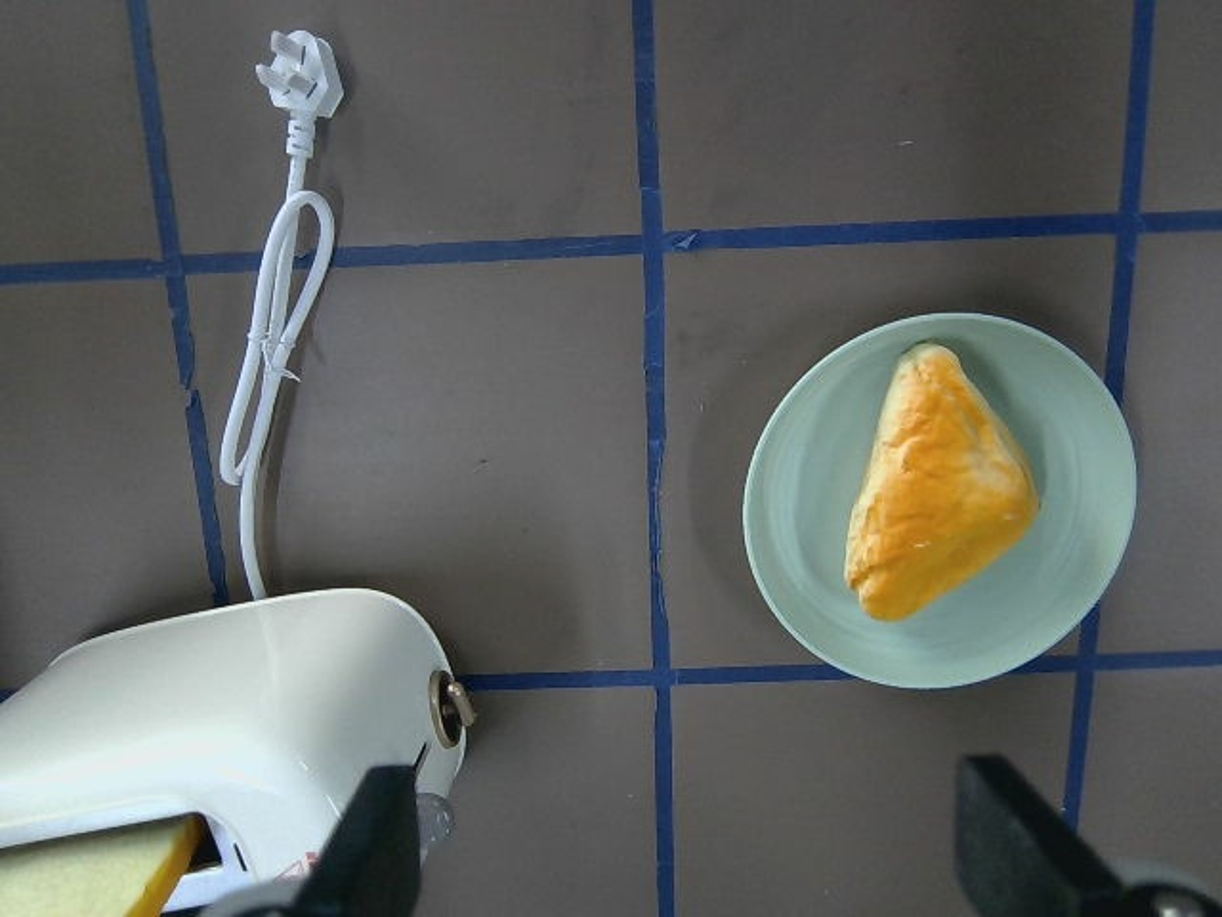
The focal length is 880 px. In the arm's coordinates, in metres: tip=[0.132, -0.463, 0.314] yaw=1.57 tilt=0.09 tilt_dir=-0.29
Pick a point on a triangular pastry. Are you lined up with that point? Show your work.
Triangular pastry: pixel (948, 501)
Spot straight below the gripper: (654, 463)
Error right in the image: about 0.139 m
Error up in the image: about -0.010 m
Image right, in the arm's axes = (cos(yaw), sin(yaw)) = (cos(1.57), sin(1.57)) = (0.001, 1.000)
Image up, in the arm's axes = (-sin(yaw), cos(yaw)) = (-1.000, 0.001)
Move = error right * image right + error up * image up = 0.139 * (0.001, 1.000) + (-0.010) * (-1.000, 0.001) = (0.010, 0.139) m
Target = tip + move = (0.132, -0.463) + (0.010, 0.139) = (0.142, -0.324) m
Length of the move = sqrt(0.010^2 + 0.139^2) = 0.139 m
Lined up (within 0.02 m)? 0.139 >= 0.02, so no
